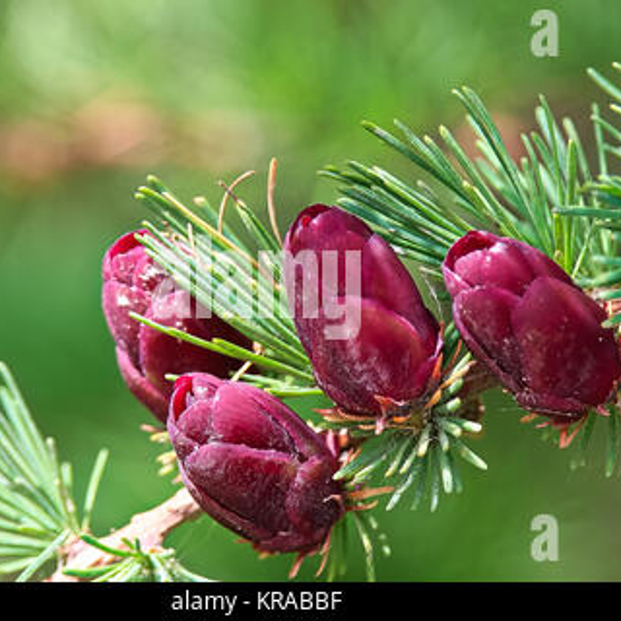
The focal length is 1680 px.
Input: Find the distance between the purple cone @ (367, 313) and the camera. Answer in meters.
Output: 0.116 metres.
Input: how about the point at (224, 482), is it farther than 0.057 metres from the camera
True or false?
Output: True.
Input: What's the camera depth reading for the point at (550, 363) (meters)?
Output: 0.114 metres.
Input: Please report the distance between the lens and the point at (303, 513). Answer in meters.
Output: 0.120 metres.
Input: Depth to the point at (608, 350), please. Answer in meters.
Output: 0.115 metres.
